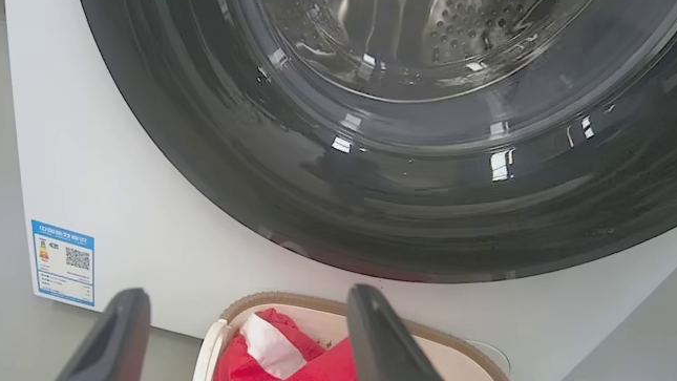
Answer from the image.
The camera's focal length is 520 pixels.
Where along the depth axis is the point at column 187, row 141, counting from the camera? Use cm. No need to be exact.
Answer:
39cm
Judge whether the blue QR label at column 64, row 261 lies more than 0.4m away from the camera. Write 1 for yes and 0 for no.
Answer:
1
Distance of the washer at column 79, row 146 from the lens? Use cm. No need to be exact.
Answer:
44cm
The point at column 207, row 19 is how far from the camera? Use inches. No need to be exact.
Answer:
14in
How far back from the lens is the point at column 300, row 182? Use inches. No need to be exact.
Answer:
16in
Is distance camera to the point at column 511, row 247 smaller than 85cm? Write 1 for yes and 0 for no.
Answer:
1
